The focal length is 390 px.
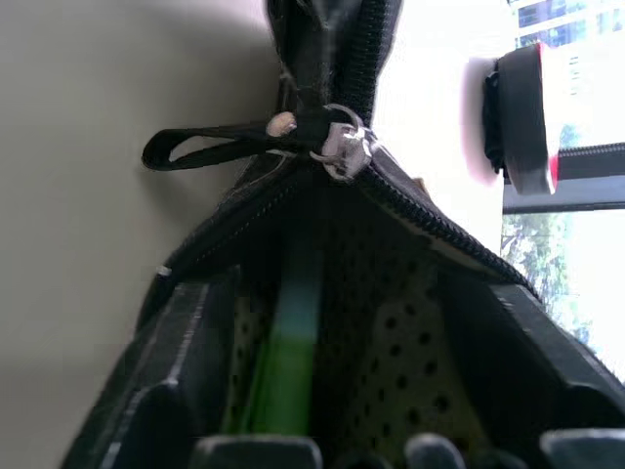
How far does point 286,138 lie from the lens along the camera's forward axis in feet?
0.270

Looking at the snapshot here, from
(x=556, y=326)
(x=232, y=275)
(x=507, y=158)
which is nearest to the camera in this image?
(x=556, y=326)

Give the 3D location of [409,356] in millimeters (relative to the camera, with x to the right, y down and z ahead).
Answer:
(23, 28, 88)

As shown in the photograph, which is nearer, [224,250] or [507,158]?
[224,250]

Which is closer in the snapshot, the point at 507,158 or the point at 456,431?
the point at 456,431

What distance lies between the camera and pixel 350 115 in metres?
0.079

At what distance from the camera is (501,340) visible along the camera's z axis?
2.60 inches

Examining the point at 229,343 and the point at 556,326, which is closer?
the point at 556,326

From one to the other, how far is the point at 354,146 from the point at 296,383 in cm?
6.1

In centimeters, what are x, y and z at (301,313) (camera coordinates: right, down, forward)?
(-0.2, 2.0, 10.0)

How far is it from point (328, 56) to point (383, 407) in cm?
7.9

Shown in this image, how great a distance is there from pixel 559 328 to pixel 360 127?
2.00 inches

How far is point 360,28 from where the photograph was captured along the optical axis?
0.272 ft

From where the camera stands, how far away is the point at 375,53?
82 mm

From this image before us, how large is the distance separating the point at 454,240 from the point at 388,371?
0.036 meters

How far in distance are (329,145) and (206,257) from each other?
3.4 cm

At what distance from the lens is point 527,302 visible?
68 mm

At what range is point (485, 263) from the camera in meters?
0.075

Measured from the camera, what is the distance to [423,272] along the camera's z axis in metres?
0.085

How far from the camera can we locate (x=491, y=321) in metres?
0.069

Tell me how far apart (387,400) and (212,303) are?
4.8 centimetres

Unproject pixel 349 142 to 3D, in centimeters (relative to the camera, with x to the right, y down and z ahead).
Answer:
(0.8, -1.8, 7.7)

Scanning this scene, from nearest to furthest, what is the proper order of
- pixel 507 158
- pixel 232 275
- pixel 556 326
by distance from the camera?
pixel 556 326 → pixel 232 275 → pixel 507 158
